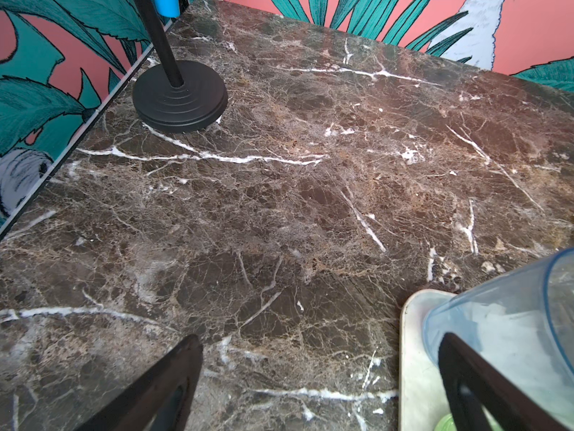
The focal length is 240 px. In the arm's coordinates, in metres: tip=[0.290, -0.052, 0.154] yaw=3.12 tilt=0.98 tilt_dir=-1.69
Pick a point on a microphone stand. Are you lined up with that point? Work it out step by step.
Microphone stand: at (180, 99)
Where the gripper would land, going straight down: (291, 350)
Offset right in the picture ≈ -0.154 m
Offset up in the picture ≈ 0.259 m
Picture right, in the arm's axes = (cos(yaw), sin(yaw)) = (cos(3.12), sin(3.12)) = (-1.000, 0.022)
Picture up, in the arm's axes = (-sin(yaw), cos(yaw)) = (-0.022, -1.000)
Move = offset right · picture right + offset up · picture up = -0.154 · (-1.000, 0.022) + 0.259 · (-0.022, -1.000) = (0.148, -0.262) m
New position = tip + move = (0.290, -0.052) + (0.148, -0.262) = (0.438, -0.314) m
Distance to move = √(0.148² + (-0.262)²) = 0.301 m
Lined up (within 0.02 m)? 0.301 ≥ 0.02, so no
